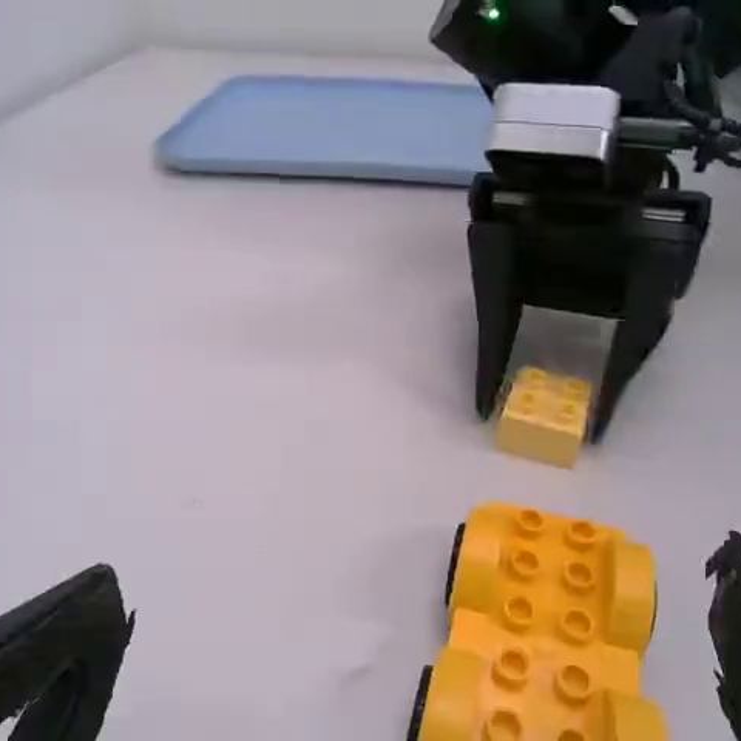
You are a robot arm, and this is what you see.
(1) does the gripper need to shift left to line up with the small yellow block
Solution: No.
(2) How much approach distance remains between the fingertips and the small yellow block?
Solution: Roughly 13.4 centimetres.
